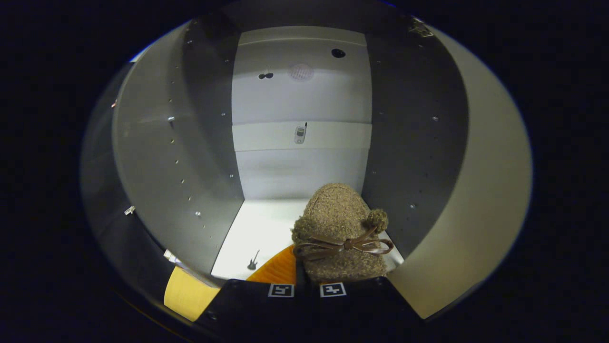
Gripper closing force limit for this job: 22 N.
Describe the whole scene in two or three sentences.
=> A wide fisheye view looks into a white compartment with dark grey panels on both sides. A brown fuzzy item with a ribbon-like bow sits at the front, next to something orange at the gripper. Two small black-and-white square markers are visible along the bottom edge.
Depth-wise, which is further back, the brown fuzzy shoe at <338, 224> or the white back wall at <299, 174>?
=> The white back wall.
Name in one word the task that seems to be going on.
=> Placing
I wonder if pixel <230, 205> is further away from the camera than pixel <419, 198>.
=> yes
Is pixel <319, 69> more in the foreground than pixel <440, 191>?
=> no
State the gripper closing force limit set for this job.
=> The gripper closing force limit is 22 N.
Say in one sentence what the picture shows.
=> The picture shows a fuzzy brown item with a bow held near a white-floored compartment between dark side panels.
